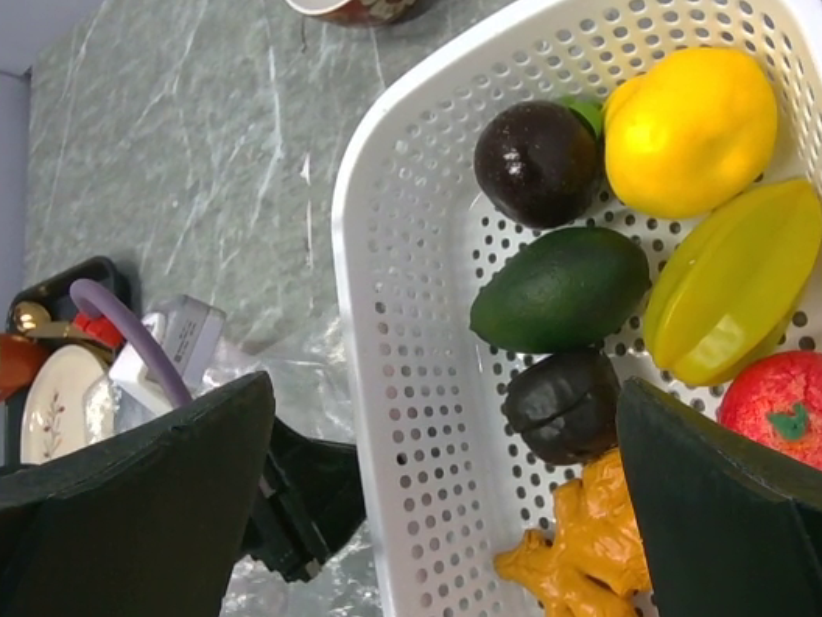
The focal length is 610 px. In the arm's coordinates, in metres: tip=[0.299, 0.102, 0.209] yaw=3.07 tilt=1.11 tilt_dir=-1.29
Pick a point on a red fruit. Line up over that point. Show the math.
Red fruit: at (808, 416)
Going straight down, the gripper lands at: (675, 391)
Gap right in the image ≈ 0.066 m
Gap up in the image ≈ -0.009 m
Image right, in the arm's axes = (cos(yaw), sin(yaw)) = (cos(3.07), sin(3.07)) = (-0.997, 0.072)
Image up, in the arm's axes = (-sin(yaw), cos(yaw)) = (-0.072, -0.997)
Move = gap right · image right + gap up · image up = 0.066 · (-0.997, 0.072) + (-0.009) · (-0.072, -0.997) = (-0.065, 0.014) m
Target = tip + move = (0.299, 0.102) + (-0.065, 0.014) = (0.234, 0.116) m
Distance to move = √((-0.065)² + 0.014²) = 0.066 m
Lined up already (within 0.02 m)? 0.066 ≥ 0.02, so no
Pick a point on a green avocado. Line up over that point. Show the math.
Green avocado: at (559, 290)
Going straight down, the gripper lands at: (675, 391)
Gap right in the image ≈ -0.034 m
Gap up in the image ≈ 0.046 m
Image right, in the arm's axes = (cos(yaw), sin(yaw)) = (cos(3.07), sin(3.07)) = (-0.997, 0.072)
Image up, in the arm's axes = (-sin(yaw), cos(yaw)) = (-0.072, -0.997)
Move = gap right · image right + gap up · image up = -0.034 · (-0.997, 0.072) + 0.046 · (-0.072, -0.997) = (0.031, -0.048) m
Target = tip + move = (0.299, 0.102) + (0.031, -0.048) = (0.330, 0.054) m
Distance to move = √(0.031² + (-0.048)²) = 0.057 m
Lined up already (within 0.02 m)? 0.057 ≥ 0.02, so no
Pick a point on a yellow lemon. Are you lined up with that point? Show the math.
Yellow lemon: at (692, 128)
Going straight down, the gripper lands at: (675, 391)
Gap right in the image ≈ 0.030 m
Gap up in the image ≈ 0.106 m
Image right, in the arm's axes = (cos(yaw), sin(yaw)) = (cos(3.07), sin(3.07)) = (-0.997, 0.072)
Image up, in the arm's axes = (-sin(yaw), cos(yaw)) = (-0.072, -0.997)
Move = gap right · image right + gap up · image up = 0.030 · (-0.997, 0.072) + 0.106 · (-0.072, -0.997) = (-0.038, -0.104) m
Target = tip + move = (0.299, 0.102) + (-0.038, -0.104) = (0.261, -0.002) m
Distance to move = √((-0.038)² + (-0.104)²) = 0.111 m
Lined up (within 0.02 m)? 0.111 ≥ 0.02, so no
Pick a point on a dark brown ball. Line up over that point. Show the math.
Dark brown ball: at (536, 162)
Going straight down, the gripper lands at: (675, 391)
Gap right in the image ≈ -0.044 m
Gap up in the image ≈ 0.108 m
Image right, in the arm's axes = (cos(yaw), sin(yaw)) = (cos(3.07), sin(3.07)) = (-0.997, 0.072)
Image up, in the arm's axes = (-sin(yaw), cos(yaw)) = (-0.072, -0.997)
Move = gap right · image right + gap up · image up = -0.044 · (-0.997, 0.072) + 0.108 · (-0.072, -0.997) = (0.036, -0.111) m
Target = tip + move = (0.299, 0.102) + (0.036, -0.111) = (0.335, -0.009) m
Distance to move = √(0.036² + (-0.111)²) = 0.117 m
Lined up already (within 0.02 m)? 0.117 ≥ 0.02, so no
